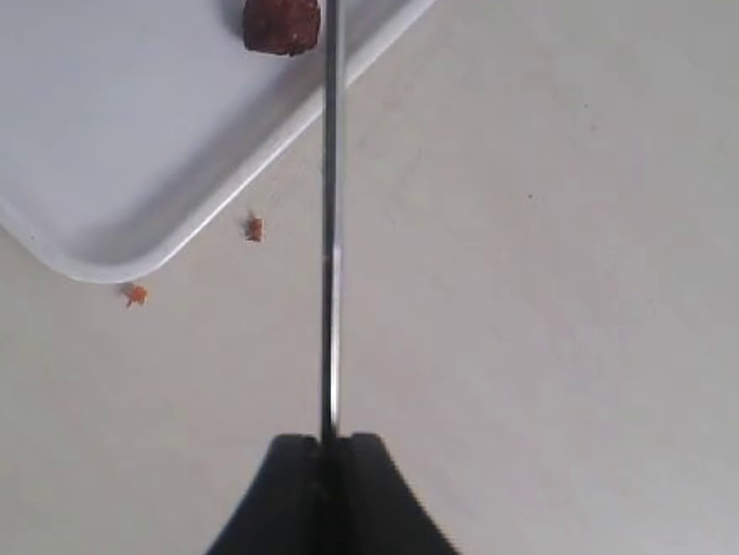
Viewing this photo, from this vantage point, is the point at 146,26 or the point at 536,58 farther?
the point at 536,58

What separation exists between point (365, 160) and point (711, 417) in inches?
6.68

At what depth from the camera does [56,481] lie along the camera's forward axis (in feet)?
0.931

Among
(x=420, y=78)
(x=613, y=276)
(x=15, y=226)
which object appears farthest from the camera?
(x=613, y=276)

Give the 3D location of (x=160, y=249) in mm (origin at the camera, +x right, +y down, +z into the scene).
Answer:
(-70, -9, 275)

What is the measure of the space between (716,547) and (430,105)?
0.208 meters

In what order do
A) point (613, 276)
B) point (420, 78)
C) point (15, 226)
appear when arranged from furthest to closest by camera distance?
point (613, 276) → point (420, 78) → point (15, 226)

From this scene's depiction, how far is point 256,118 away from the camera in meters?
0.285

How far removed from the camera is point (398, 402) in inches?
12.13

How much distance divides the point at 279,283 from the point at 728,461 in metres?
0.191

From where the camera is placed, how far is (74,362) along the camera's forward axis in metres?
0.282

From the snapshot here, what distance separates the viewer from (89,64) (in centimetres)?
27.4

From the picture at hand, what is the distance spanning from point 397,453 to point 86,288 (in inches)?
5.01

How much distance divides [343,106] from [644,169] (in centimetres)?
11.8

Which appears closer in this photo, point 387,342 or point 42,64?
point 42,64

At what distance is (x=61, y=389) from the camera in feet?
0.925

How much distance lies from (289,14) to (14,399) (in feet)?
0.524

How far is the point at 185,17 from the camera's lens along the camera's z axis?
0.279 m

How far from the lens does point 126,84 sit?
0.277 m

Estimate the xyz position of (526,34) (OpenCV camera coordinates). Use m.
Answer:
(0.057, -0.089, 0.307)

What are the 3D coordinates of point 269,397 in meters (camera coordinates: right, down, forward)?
(-0.036, 0.043, 0.298)

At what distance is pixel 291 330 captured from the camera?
29.7 centimetres

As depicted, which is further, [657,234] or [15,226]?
[657,234]
